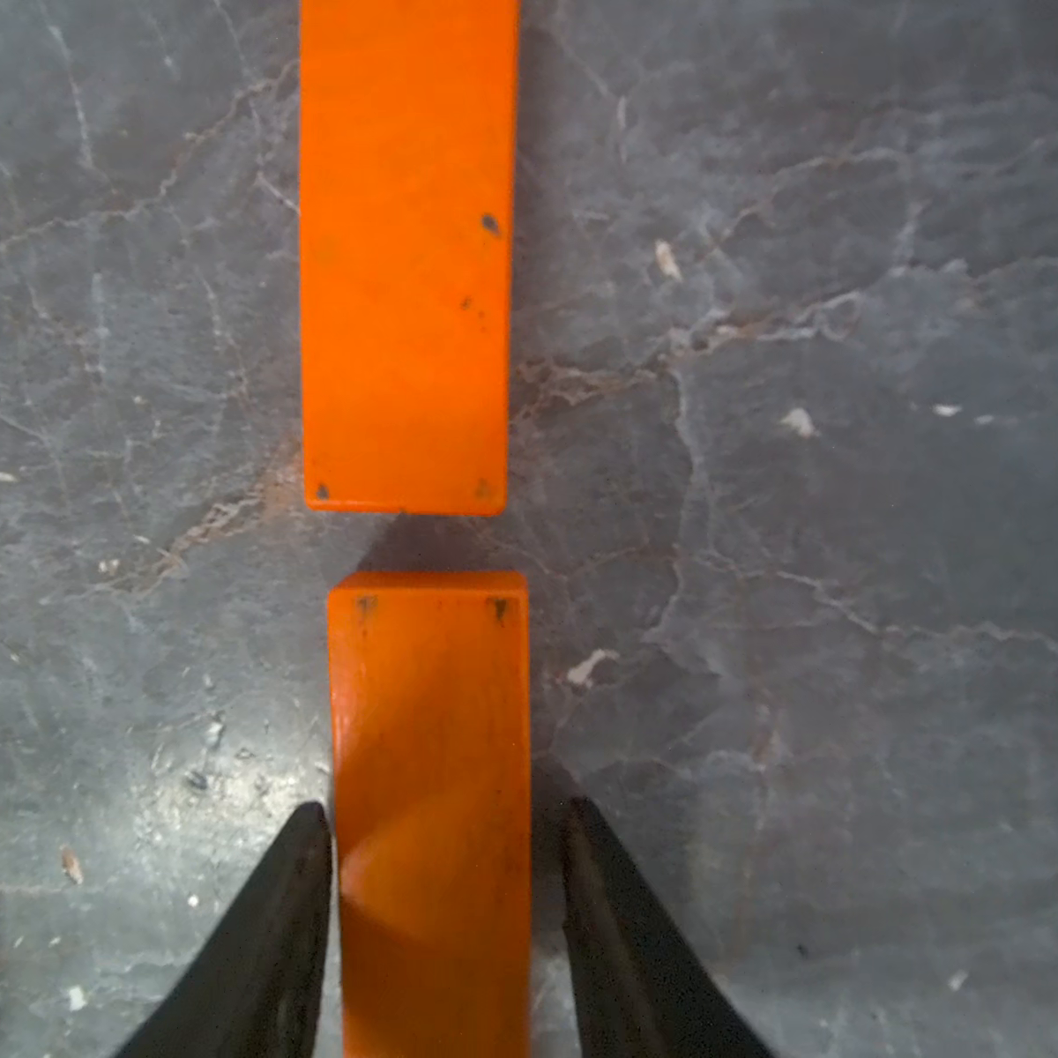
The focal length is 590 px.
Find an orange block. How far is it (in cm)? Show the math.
Location: (424, 633)
Edge pixels: (335, 817), (530, 813)
Apparent size = √((530 − 335)² + (817 − 813)²) = 195 px
Real size ≈ 2.8 cm
Distance from the camera = focal length × real size ÷ apparent size = 590 × 2.8 ÷ 195 = 8.5 cm
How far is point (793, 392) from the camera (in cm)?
9.3
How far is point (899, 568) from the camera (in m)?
0.093
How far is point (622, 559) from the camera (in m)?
0.097
